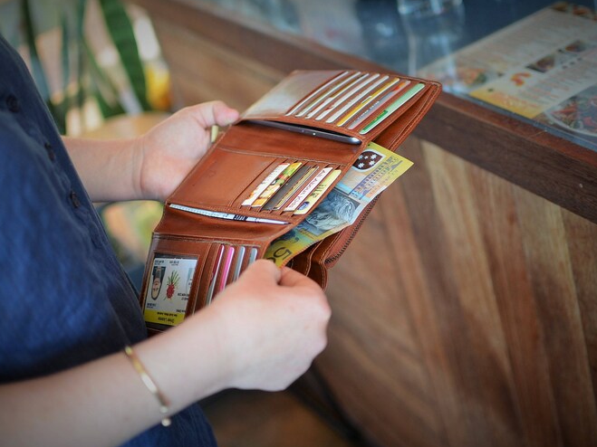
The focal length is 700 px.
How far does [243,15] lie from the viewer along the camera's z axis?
1.46m

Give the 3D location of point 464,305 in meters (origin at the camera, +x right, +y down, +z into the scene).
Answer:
(0.29, 0.14, 1.22)

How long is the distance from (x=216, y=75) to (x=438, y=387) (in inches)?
37.2

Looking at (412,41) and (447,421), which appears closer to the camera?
(412,41)

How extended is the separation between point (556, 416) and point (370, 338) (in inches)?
22.3

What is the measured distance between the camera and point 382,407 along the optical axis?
5.83 feet

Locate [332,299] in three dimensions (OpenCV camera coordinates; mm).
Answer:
(82, 188, 1714)

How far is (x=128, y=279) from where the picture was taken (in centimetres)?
79

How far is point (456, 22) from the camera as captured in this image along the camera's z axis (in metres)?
1.20

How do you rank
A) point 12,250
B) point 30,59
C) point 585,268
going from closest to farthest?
point 12,250 < point 585,268 < point 30,59

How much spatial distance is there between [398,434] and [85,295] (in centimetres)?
133

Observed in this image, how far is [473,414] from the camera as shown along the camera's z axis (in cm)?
140

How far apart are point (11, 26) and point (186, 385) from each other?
2203 mm

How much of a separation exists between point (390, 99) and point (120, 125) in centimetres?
136

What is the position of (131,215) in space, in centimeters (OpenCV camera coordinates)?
(-56, -3, 233)

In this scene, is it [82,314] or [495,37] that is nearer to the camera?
[82,314]

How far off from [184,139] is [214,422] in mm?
1353

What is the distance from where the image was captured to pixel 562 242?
3.01 feet

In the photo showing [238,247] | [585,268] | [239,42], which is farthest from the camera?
[239,42]

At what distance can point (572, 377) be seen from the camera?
1.04 m

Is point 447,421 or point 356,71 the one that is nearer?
point 356,71

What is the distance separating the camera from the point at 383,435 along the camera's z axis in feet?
6.05

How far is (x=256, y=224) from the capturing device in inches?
30.7
